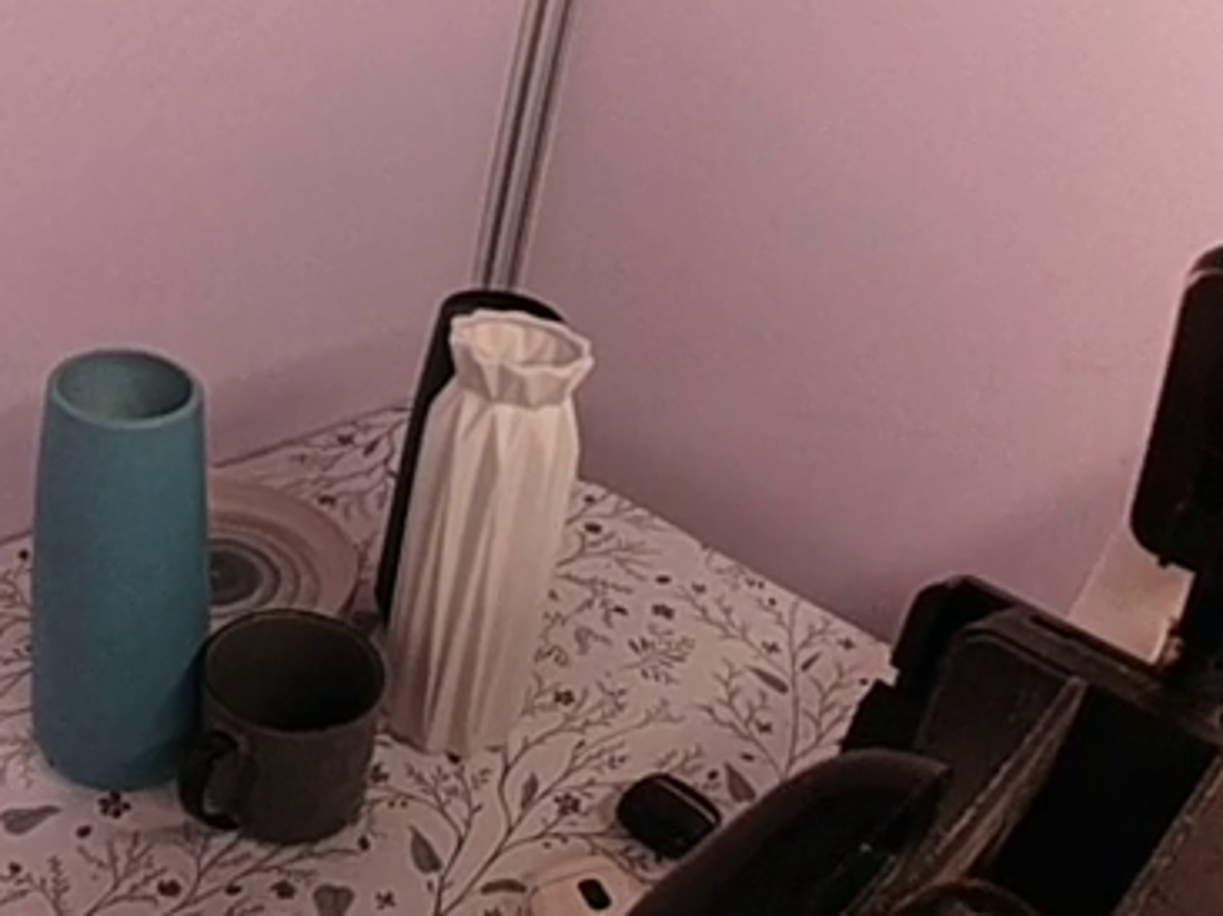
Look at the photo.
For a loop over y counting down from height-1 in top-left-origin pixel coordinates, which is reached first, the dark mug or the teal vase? the dark mug
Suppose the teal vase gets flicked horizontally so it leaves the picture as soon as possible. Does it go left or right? left
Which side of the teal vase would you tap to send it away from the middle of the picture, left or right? right
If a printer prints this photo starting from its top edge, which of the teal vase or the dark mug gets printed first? the teal vase
